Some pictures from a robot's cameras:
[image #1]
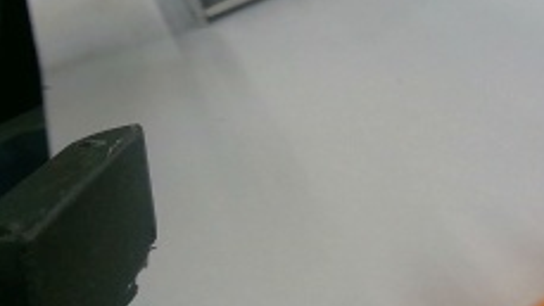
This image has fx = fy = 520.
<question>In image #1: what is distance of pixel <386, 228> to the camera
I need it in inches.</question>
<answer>Roughly 9.3 in</answer>
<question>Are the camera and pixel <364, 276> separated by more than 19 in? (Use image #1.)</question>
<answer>No</answer>
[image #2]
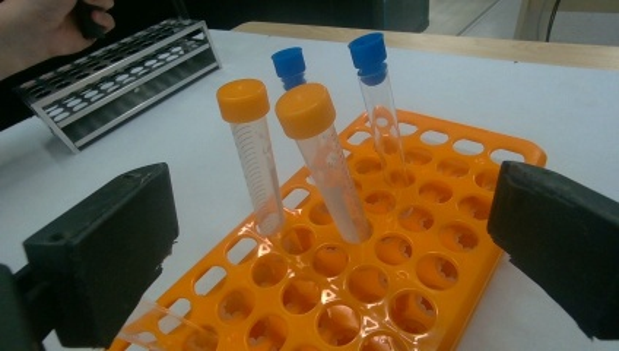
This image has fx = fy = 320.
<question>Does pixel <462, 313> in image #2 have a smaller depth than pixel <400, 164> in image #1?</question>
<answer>Yes</answer>
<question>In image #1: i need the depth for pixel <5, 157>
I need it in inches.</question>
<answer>Roughly 16.8 in</answer>
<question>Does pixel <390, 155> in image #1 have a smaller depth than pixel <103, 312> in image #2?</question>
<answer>No</answer>
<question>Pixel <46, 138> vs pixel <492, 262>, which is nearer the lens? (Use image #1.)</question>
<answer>Pixel <492, 262></answer>
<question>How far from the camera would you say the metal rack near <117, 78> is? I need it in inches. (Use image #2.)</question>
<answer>Roughly 16.5 in</answer>
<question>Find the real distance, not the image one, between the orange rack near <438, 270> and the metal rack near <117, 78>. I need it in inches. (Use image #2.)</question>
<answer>Roughly 17.7 in</answer>
